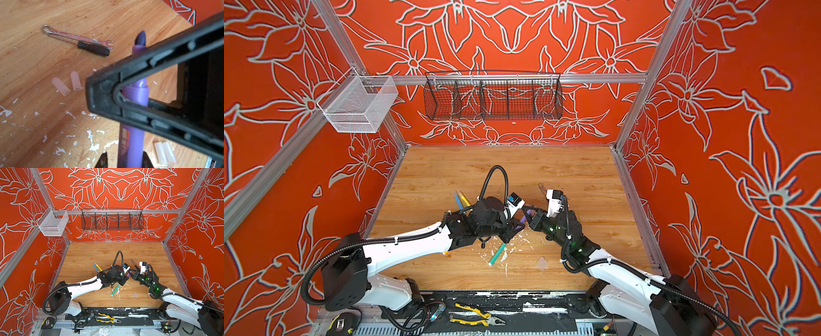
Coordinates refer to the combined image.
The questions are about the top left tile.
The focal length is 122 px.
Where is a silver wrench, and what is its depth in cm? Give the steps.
Position in the image: (77, 38)
Edges: (42, 29), (113, 46)
Apparent size = sqrt((113 - 42)^2 + (46 - 29)^2) = 73 px
True size: about 16.9 cm
Depth = focal length * true size / apparent size = 122 * 16.9 / 73 = 28.2 cm
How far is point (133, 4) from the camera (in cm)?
40.2
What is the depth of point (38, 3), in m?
0.310
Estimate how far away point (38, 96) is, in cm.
22.8
